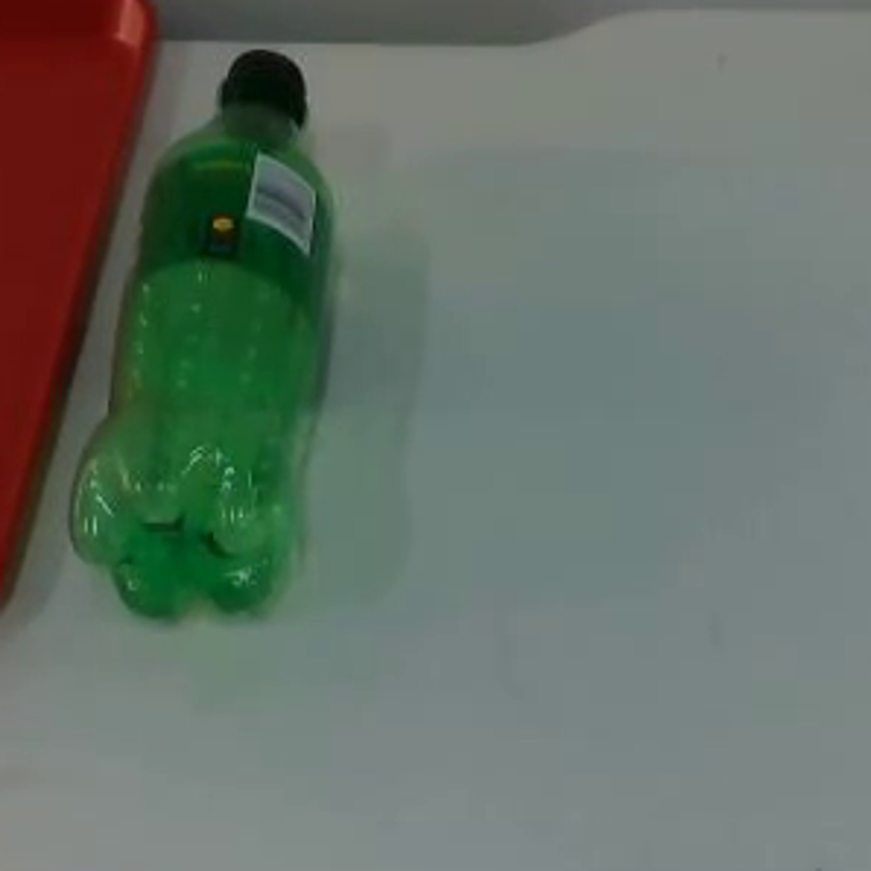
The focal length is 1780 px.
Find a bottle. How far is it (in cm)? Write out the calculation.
Location: (185, 504)
Opposite edges: (120, 322), (320, 348)
Apparent size = sqrt((320 - 120)**2 + (348 - 322)**2) = 202 px
Actual size ~ 5.9 cm
Distance from the camera = focal length * actual size / apparent size = 1780 * 5.9 / 202 = 52.0 cm
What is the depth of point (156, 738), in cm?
48.7
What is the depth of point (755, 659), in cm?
49.8
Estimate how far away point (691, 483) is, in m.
0.544
